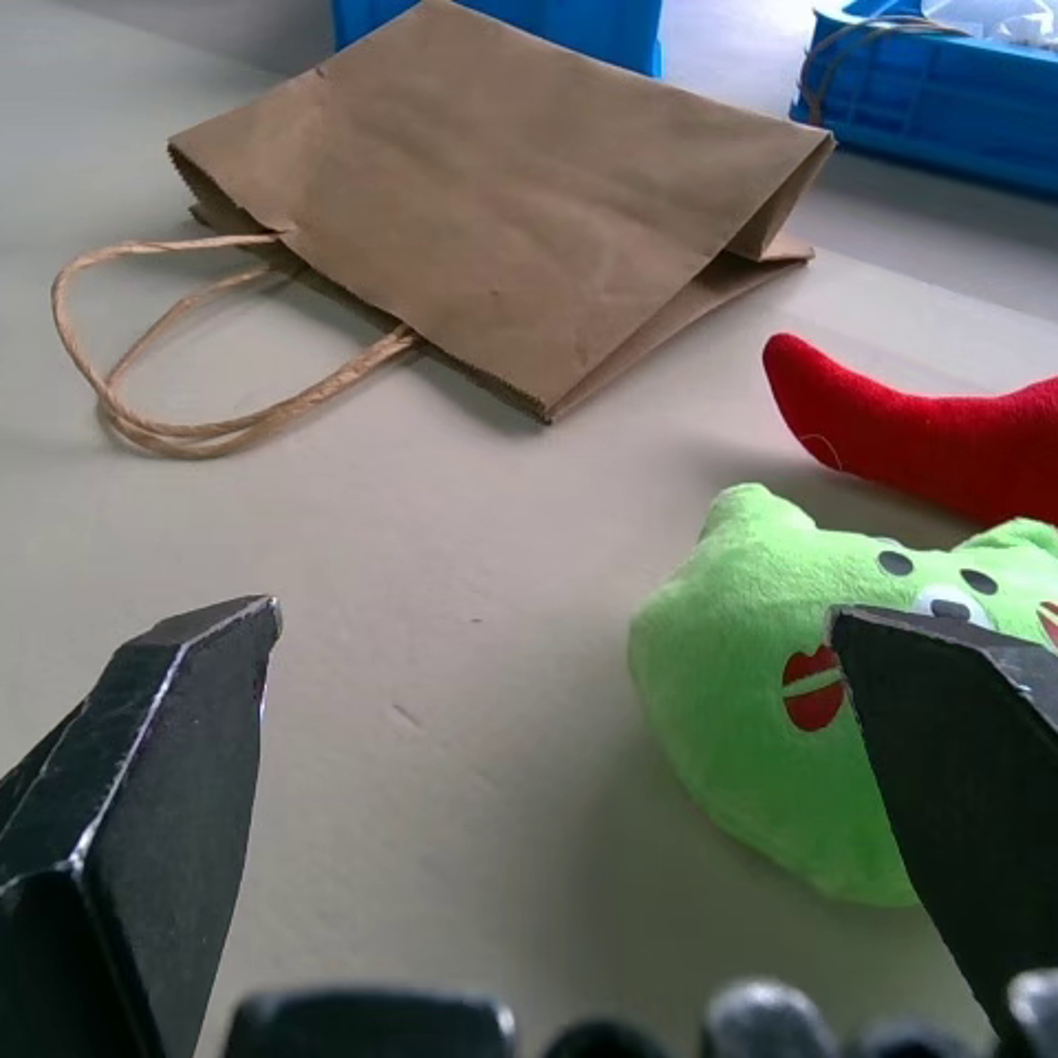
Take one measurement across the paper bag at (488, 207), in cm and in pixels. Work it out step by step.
Actual span ~ 21.7 cm
Opposite edges: (224, 115), (738, 294)
Span in pixels = sqrt((738 - 224)**2 + (294 - 115)**2) = 544 px
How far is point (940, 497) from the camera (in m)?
0.237
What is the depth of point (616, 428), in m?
0.274
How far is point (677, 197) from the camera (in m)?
0.306
